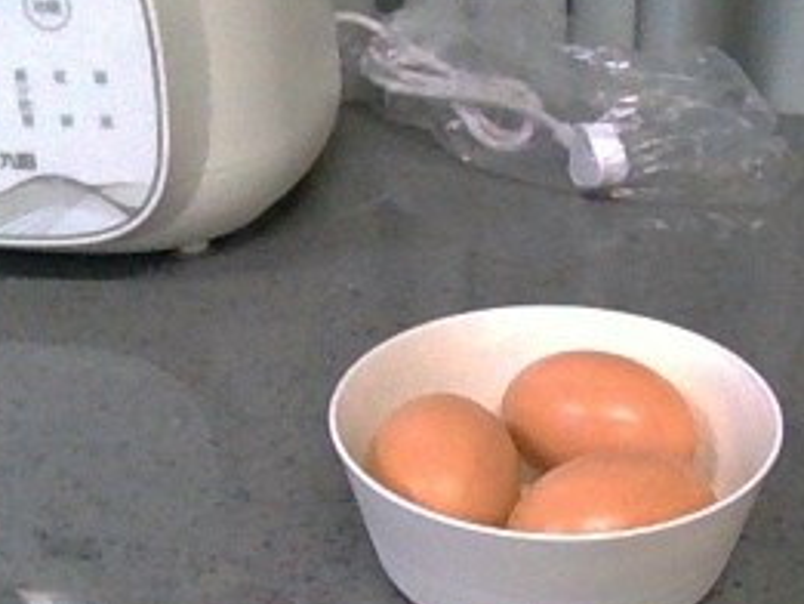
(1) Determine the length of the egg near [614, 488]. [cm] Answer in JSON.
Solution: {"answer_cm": 4.7}
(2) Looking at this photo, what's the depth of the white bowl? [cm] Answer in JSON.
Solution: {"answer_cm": 28.9}
